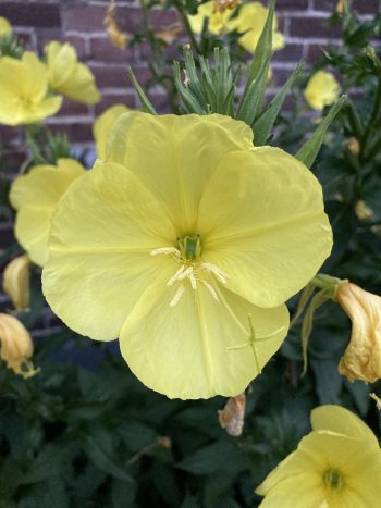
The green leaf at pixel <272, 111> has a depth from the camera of 10.0 inches.
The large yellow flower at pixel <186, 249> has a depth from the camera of 10.5 inches.
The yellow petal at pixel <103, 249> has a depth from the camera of 10.0 inches.
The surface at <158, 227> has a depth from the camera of 10.3 inches.
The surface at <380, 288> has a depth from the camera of 15.4 inches.
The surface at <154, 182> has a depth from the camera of 9.9 inches.
